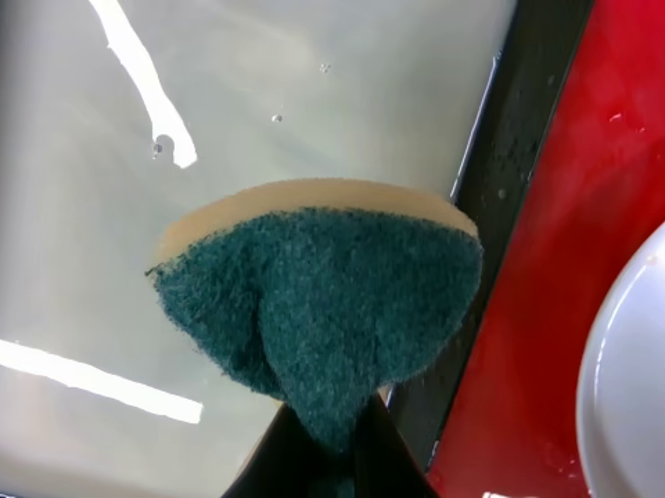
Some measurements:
Find the distance between pixel <14, 443> and pixel <112, 353>. I need it in cm. Answer in a sentence.
=> I get 6.0cm.
What depth would a depth sensor at the camera report for pixel <14, 443>? I need it in cm. Tell me briefly.
=> Looks like 18.3cm.
Camera distance of pixel <288, 46>? I need it in cm. Tell me briefly.
=> 15.4cm from the camera.
i need the depth for pixel <308, 126>
I need it in cm. Tell me briefly.
=> Maybe 15.9cm.
